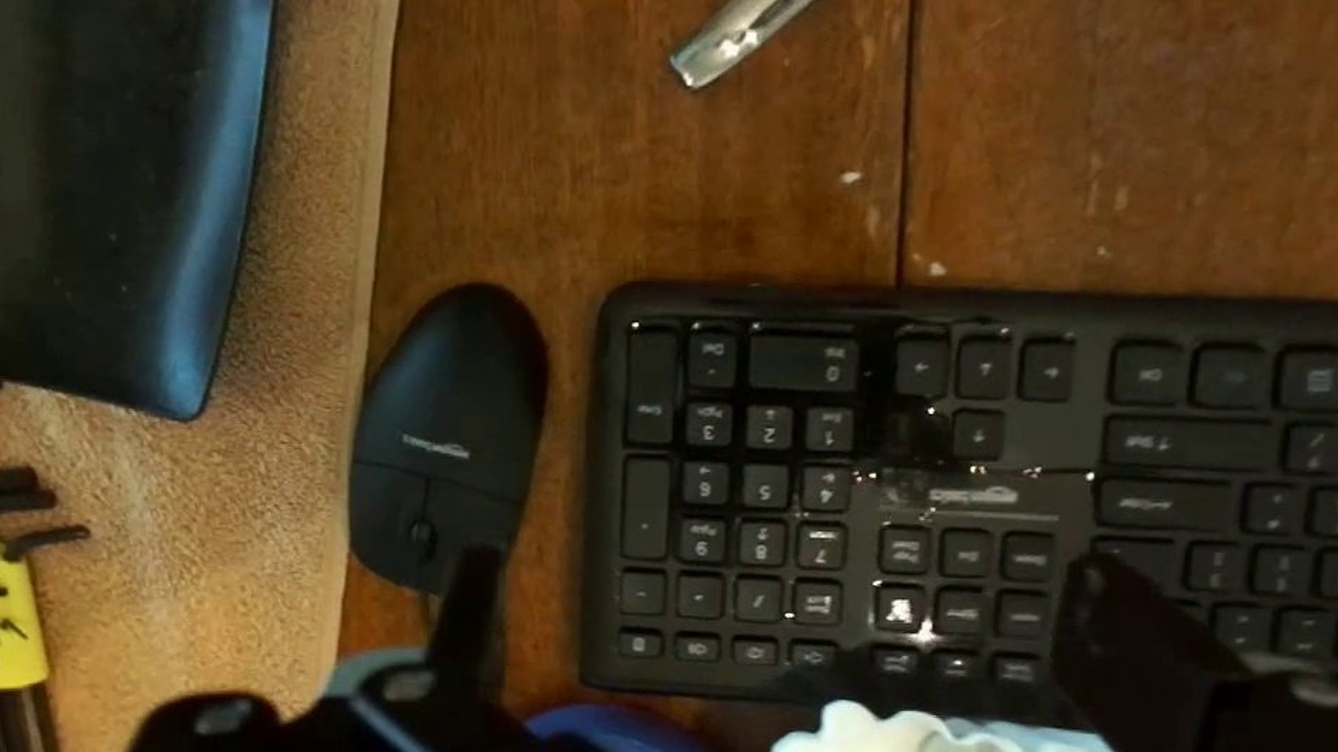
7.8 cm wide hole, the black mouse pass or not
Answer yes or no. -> Yes.
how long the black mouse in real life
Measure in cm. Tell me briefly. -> Estimated 10 cm.
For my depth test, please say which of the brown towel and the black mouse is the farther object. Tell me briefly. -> the brown towel
